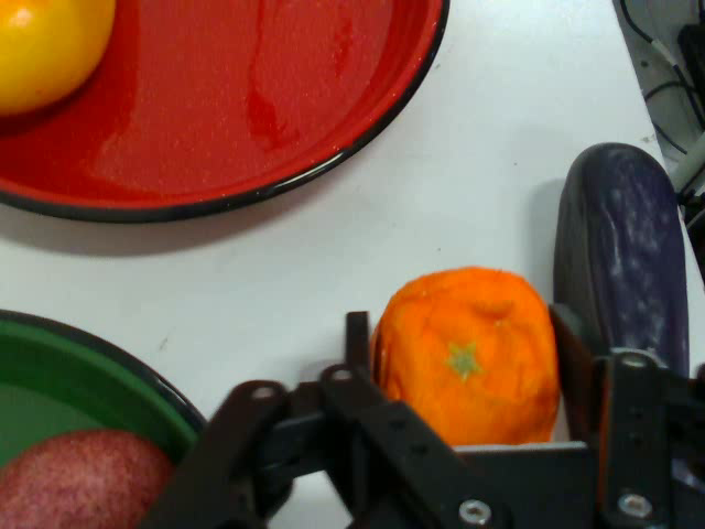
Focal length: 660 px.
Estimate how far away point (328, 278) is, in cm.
25.5
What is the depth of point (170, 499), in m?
0.105
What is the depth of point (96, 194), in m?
0.258
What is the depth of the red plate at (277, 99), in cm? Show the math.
Actual span ≈ 14.9 cm
Opposite edges: (39, 110), (399, 110)
Span in the image = 399 - 39 = 360 px
Distance = focal length * actual span / span in the image = 660 * 14.9 / 360 = 27.3 cm
